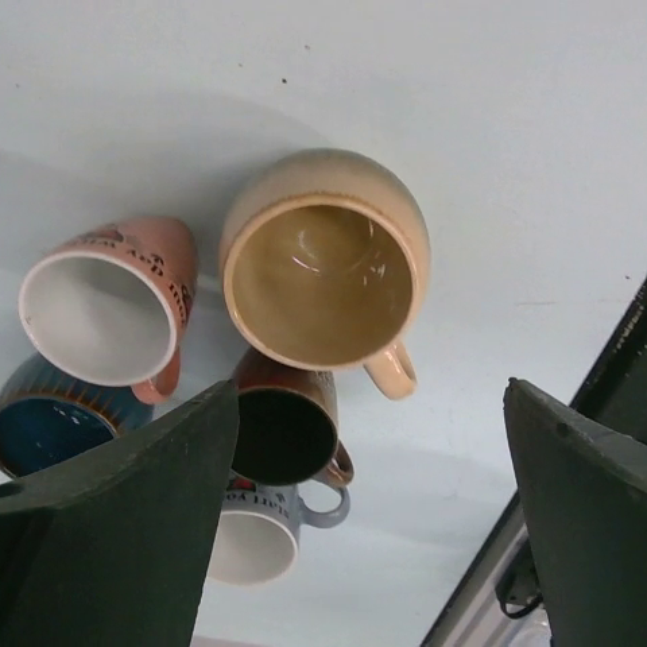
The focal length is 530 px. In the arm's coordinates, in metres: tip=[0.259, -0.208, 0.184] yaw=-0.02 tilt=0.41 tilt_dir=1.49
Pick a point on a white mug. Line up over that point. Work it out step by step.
White mug: at (255, 551)
Spot straight below the gripper: (367, 223)
Offset right in the image ≈ -0.074 m
Offset up in the image ≈ -0.191 m
Image right, in the arm's axes = (cos(yaw), sin(yaw)) = (cos(-0.02), sin(-0.02)) = (1.000, -0.020)
Image up, in the arm's axes = (-sin(yaw), cos(yaw)) = (0.020, 1.000)
Move = offset right × image right + offset up × image up = -0.074 × (1.000, -0.020) + (-0.191) × (0.020, 1.000) = (-0.078, -0.190) m
Goal = tip + move = (0.259, -0.208) + (-0.078, -0.190) = (0.181, -0.398) m
Distance to move = √((-0.078)² + (-0.190)²) = 0.205 m
Lined up before the move (within 0.02 m)? 0.205 ≥ 0.02, so no
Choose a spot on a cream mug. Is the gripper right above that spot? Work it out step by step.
Cream mug: at (324, 270)
Spot straight below the gripper: (367, 223)
Offset right in the image ≈ -0.025 m
Offset up in the image ≈ -0.028 m
Image right, in the arm's axes = (cos(yaw), sin(yaw)) = (cos(-0.02), sin(-0.02)) = (1.000, -0.020)
Image up, in the arm's axes = (-sin(yaw), cos(yaw)) = (0.020, 1.000)
Move = offset right × image right + offset up × image up = -0.025 × (1.000, -0.020) + (-0.028) × (0.020, 1.000) = (-0.026, -0.028) m
Goal = tip + move = (0.259, -0.208) + (-0.026, -0.028) = (0.233, -0.236) m
Distance to move = √((-0.026)² + (-0.028)²) = 0.038 m
Lined up (within 0.02 m)? 0.038 ≥ 0.02, so no
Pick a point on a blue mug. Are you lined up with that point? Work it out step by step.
Blue mug: at (47, 417)
Spot straight below the gripper: (367, 223)
Offset right in the image ≈ -0.208 m
Offset up in the image ≈ -0.118 m
Image right, in the arm's axes = (cos(yaw), sin(yaw)) = (cos(-0.02), sin(-0.02)) = (1.000, -0.020)
Image up, in the arm's axes = (-sin(yaw), cos(yaw)) = (0.020, 1.000)
Move = offset right × image right + offset up × image up = -0.208 × (1.000, -0.020) + (-0.118) × (0.020, 1.000) = (-0.210, -0.114) m
Goal = tip + move = (0.259, -0.208) + (-0.210, -0.114) = (0.049, -0.322) m
Distance to move = √((-0.210)² + (-0.114)²) = 0.239 m
Lined up (within 0.02 m)? 0.239 ≥ 0.02, so no
